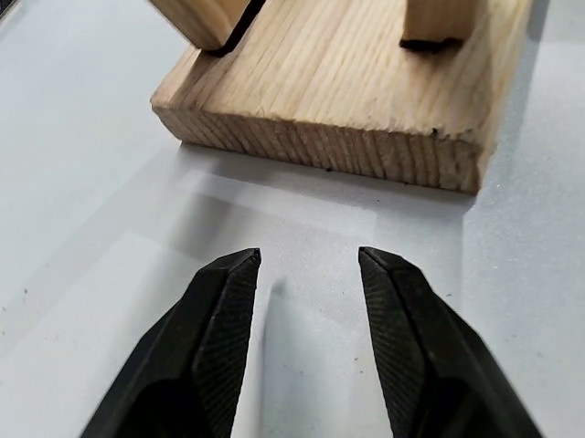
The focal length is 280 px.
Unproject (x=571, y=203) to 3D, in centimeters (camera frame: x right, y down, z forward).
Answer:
(9.6, -1.2, 9.8)

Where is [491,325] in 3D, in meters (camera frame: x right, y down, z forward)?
(0.062, 0.029, 0.091)

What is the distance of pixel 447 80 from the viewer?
0.323ft

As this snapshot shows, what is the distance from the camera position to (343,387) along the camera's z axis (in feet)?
0.318

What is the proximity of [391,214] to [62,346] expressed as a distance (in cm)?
17.3

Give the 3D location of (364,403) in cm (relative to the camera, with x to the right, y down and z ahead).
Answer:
(2.1, 5.6, 9.3)

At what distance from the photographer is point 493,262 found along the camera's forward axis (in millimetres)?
98

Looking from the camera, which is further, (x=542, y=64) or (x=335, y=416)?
(x=542, y=64)

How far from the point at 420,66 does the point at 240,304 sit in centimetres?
10.8

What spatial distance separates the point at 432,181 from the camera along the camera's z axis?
0.112 meters

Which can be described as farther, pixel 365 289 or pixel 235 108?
pixel 235 108

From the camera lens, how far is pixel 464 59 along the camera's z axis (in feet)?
0.327

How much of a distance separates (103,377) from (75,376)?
0.69 inches

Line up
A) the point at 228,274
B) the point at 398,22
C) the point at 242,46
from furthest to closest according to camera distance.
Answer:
the point at 242,46 > the point at 398,22 > the point at 228,274

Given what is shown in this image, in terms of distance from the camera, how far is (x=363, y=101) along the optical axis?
0.108 metres

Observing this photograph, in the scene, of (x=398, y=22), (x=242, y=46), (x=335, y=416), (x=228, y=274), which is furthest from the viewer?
(x=242, y=46)

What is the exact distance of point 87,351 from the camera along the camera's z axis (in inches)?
5.29

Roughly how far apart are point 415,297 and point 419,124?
63 millimetres

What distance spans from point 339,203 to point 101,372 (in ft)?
0.442

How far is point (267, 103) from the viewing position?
0.127m

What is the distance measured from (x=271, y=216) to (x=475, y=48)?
0.339 ft

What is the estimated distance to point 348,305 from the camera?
0.353 ft

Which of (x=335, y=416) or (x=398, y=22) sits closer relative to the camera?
(x=335, y=416)
